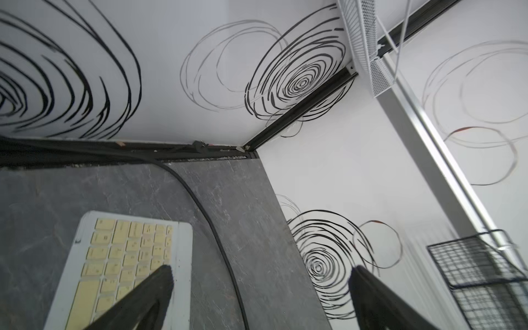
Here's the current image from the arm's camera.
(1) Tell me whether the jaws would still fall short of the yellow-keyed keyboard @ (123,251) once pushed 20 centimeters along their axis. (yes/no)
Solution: no
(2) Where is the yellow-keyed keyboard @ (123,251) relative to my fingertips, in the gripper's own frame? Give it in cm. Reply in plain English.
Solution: The TCP reaches the yellow-keyed keyboard @ (123,251) after a tool-frame translation of 18.5 centimeters left, 11.7 centimeters down and 11.0 centimeters forward.
